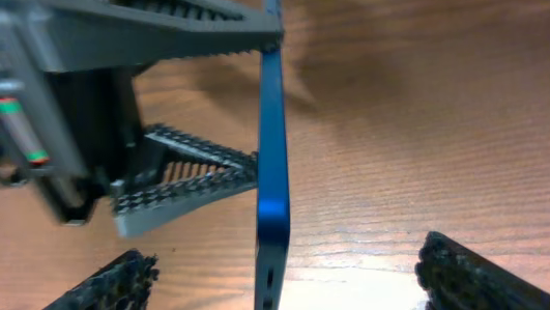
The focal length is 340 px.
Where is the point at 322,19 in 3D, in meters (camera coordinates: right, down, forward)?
(0.042, -0.119, 0.292)

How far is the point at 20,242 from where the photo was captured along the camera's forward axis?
37.3cm

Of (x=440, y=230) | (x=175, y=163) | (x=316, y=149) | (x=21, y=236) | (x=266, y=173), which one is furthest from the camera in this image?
(x=21, y=236)

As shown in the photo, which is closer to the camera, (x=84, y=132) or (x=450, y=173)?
(x=84, y=132)

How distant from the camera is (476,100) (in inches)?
9.79

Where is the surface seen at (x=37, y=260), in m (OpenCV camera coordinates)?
(-0.258, 0.115, 0.362)

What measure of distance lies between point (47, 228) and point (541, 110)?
467 millimetres

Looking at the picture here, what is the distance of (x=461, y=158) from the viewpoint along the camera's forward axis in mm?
248

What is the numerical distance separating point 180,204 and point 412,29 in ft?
0.739

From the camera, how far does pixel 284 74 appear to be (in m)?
0.298

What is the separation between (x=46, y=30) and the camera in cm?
8.6

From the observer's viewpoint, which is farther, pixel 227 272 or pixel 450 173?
pixel 227 272

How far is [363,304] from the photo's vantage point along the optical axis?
0.846ft

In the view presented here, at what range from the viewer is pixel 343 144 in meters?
0.275

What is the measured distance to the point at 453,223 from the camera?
0.245 metres

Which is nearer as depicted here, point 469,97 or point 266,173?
point 266,173

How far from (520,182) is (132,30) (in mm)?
260

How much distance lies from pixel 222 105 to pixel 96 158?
0.609 feet

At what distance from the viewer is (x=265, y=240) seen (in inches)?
2.97

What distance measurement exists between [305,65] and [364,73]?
0.167ft

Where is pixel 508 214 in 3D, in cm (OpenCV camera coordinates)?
(16.3, 4.1, 23.5)

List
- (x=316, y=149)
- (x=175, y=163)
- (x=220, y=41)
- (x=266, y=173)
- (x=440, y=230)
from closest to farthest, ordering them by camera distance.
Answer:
(x=266, y=173) < (x=220, y=41) < (x=175, y=163) < (x=440, y=230) < (x=316, y=149)

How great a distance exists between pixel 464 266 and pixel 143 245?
12.04 inches
